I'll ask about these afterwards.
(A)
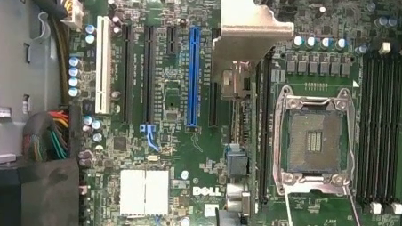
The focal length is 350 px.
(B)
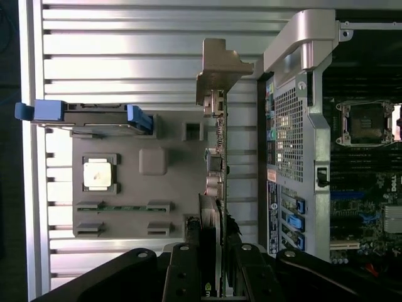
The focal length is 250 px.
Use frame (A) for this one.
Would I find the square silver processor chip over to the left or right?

Right

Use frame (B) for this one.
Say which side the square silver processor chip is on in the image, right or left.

Left

